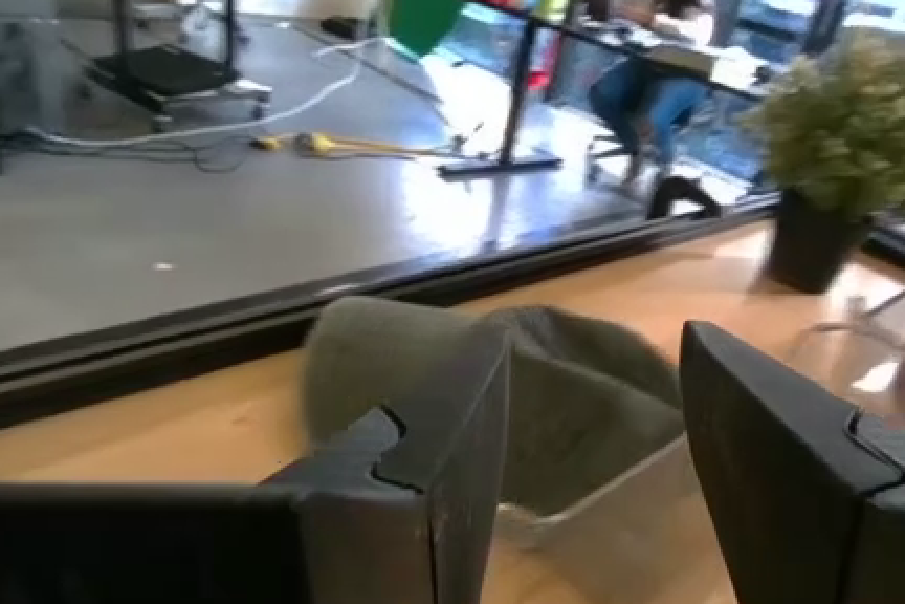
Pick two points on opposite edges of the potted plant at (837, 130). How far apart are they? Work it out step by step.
Real size ≈ 14.7 cm
Edge pixels: (796, 63), (890, 217)
Size in pixels = √((890 − 796)² + (217 − 63)²) = 180 px
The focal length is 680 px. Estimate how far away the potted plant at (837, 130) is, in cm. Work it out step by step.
Distance = focal length × real size / size in pixels = 680 × 14.7 / 180 = 55.5 cm
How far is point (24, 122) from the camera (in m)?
2.540
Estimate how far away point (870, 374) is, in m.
0.498
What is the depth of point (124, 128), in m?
2.822
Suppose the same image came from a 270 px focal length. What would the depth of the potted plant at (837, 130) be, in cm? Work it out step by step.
Distance = focal length × real size / size in pixels = 270 × 14.7 / 180 = 22.1 cm
